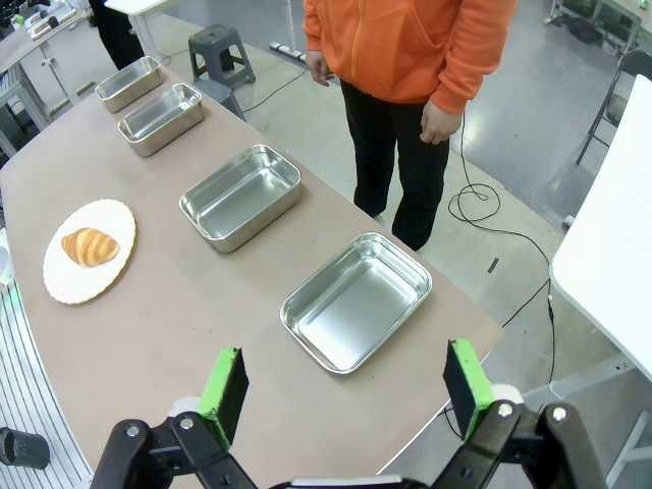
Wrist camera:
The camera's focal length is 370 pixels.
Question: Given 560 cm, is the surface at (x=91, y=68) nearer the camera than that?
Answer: yep

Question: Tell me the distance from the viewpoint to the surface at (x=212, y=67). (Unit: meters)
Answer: Somewhere near 2.002 m.

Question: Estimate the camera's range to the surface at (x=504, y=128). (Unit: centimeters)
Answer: Somewhere near 194.9 cm.

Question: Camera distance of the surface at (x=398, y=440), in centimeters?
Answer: Close to 41.6 cm.

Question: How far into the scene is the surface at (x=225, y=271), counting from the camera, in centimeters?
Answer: I'd estimate 55.4 cm.

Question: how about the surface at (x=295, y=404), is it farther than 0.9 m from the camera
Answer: nope

